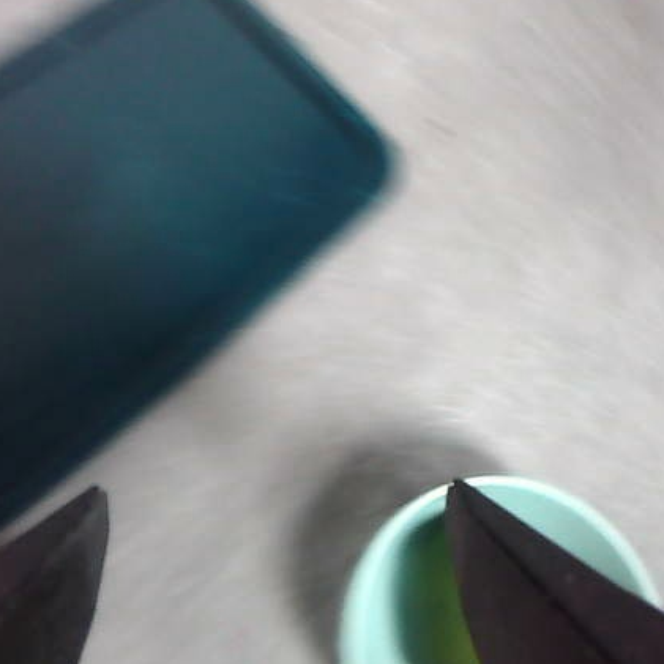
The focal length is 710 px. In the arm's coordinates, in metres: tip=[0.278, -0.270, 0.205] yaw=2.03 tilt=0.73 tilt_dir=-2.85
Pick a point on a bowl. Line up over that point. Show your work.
Bowl: at (387, 617)
Spot straight below the gripper: (216, 558)
Error right in the image ≈ 0.071 m
Error up in the image ≈ -0.023 m
Image right, in the arm's axes = (cos(yaw), sin(yaw)) = (cos(2.03), sin(2.03)) = (-0.443, 0.896)
Image up, in the arm's axes = (-sin(yaw), cos(yaw)) = (-0.896, -0.443)
Move = error right × image right + error up × image up = 0.071 × (-0.443, 0.896) + (-0.023) × (-0.896, -0.443) = (-0.011, 0.074) m
Target = tip + move = (0.278, -0.270) + (-0.011, 0.074) = (0.267, -0.196) m
Distance to move = √((-0.011)² + 0.074²) = 0.075 m
Lined up already (within 0.02 m)? 0.075 ≥ 0.02, so no
